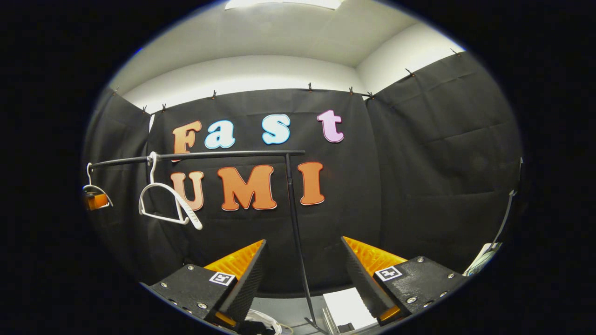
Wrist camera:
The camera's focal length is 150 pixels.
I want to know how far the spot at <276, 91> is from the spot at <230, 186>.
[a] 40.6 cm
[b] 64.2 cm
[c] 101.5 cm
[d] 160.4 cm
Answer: [c]
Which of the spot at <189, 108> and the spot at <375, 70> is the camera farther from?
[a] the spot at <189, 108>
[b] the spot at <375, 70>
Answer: [b]
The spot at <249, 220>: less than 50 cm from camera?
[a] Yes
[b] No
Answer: [b]
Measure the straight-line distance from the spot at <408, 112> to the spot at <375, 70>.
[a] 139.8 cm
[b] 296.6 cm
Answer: [a]
